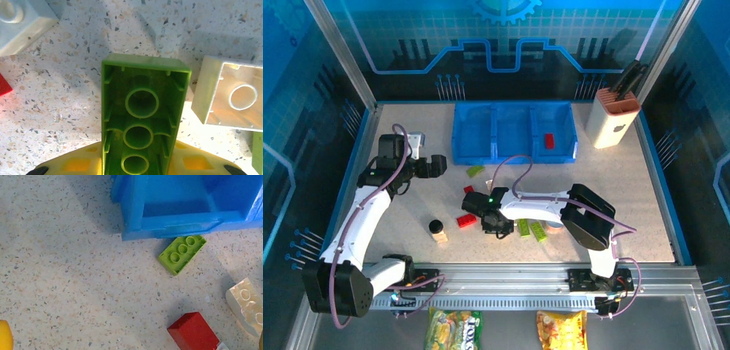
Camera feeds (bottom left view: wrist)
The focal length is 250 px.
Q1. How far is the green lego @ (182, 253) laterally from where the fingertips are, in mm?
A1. 57 right

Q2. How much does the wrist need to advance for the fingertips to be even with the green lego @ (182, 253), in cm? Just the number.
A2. 20.3

